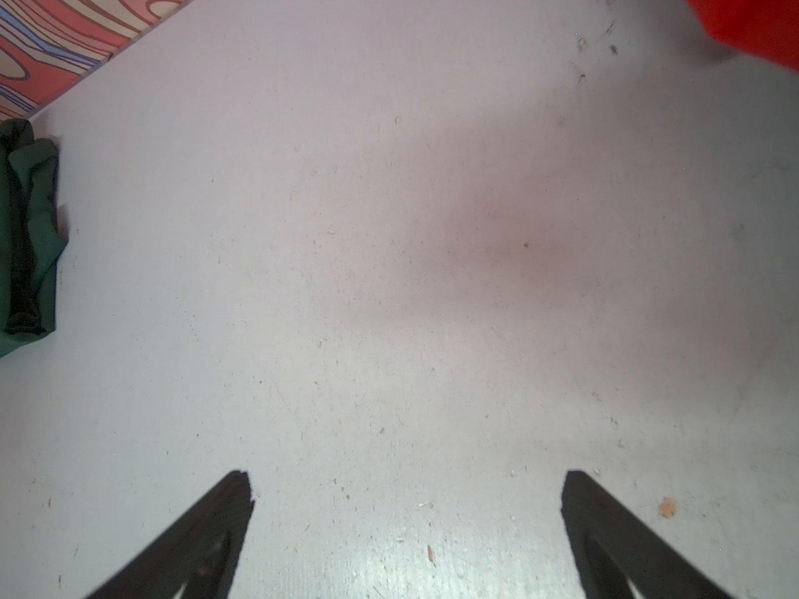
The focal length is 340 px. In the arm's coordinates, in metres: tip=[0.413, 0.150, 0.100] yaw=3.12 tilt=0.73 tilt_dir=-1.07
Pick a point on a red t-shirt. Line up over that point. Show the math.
Red t-shirt: pixel (771, 26)
Going straight down, the gripper lands at: (470, 426)
Error right in the picture ≈ 0.105 m
Error up in the picture ≈ 0.123 m
Picture right, in the arm's axes = (cos(yaw), sin(yaw)) = (cos(3.12), sin(3.12)) = (-1.000, 0.022)
Picture up, in the arm's axes = (-sin(yaw), cos(yaw)) = (-0.022, -1.000)
Move = error right × picture right + error up × picture up = 0.105 × (-1.000, 0.022) + 0.123 × (-0.022, -1.000) = (-0.108, -0.121) m
Target = tip + move = (0.413, 0.150) + (-0.108, -0.121) = (0.305, 0.029) m
Length of the move = √((-0.108)² + (-0.121)²) = 0.162 m
Lined up before moving (within 0.02 m)? 0.162 ≥ 0.02, so no
